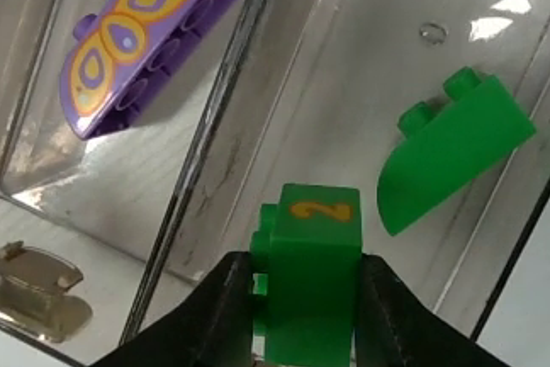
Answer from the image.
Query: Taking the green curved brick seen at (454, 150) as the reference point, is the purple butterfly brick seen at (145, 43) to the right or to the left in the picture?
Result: left
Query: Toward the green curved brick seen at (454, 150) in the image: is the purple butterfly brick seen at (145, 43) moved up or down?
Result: down
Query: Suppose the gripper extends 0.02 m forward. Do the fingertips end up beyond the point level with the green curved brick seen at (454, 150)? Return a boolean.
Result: false
